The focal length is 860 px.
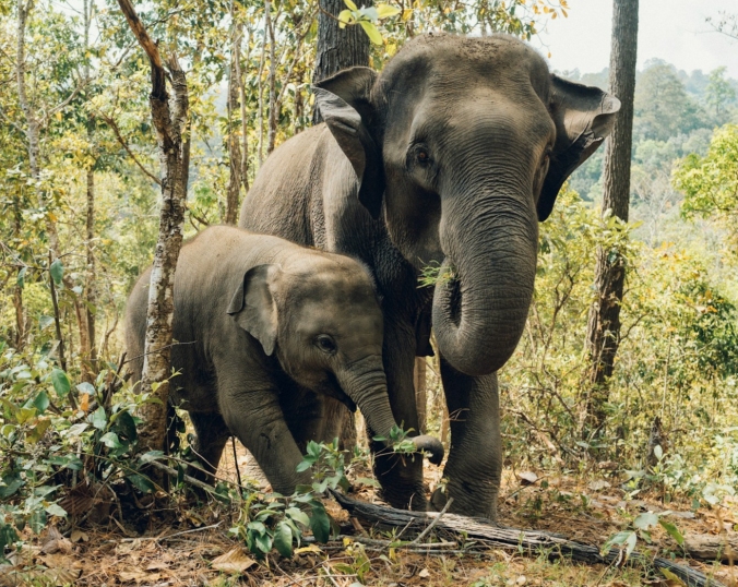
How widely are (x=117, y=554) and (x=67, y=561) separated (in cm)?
26

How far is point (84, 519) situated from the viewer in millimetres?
4378

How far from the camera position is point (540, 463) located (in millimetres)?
7104

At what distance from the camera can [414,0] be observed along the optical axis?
10501 mm

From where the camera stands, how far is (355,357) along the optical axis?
455 centimetres

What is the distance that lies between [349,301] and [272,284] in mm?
492

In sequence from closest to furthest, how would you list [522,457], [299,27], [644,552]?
[644,552] < [522,457] < [299,27]

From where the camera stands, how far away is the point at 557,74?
4.92 metres

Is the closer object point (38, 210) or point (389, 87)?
point (389, 87)

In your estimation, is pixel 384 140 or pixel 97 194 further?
pixel 97 194

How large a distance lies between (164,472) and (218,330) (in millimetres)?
878

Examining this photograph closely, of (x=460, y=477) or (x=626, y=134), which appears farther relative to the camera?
(x=626, y=134)

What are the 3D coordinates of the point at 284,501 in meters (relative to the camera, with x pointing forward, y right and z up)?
(4.57, -0.45, -1.10)

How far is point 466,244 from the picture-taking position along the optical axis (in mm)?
3969

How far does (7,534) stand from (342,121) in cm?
248

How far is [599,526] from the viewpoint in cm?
521

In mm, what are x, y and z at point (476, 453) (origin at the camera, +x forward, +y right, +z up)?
(4977, 620, -922)

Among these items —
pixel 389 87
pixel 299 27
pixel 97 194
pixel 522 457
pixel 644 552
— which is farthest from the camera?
pixel 97 194

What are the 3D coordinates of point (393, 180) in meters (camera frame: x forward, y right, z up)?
(4.56, 0.13, 0.60)

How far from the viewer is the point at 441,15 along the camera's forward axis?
9.54 metres

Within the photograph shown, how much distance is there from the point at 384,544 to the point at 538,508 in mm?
1712

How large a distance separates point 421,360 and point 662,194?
5115cm

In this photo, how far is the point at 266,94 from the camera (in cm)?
1181
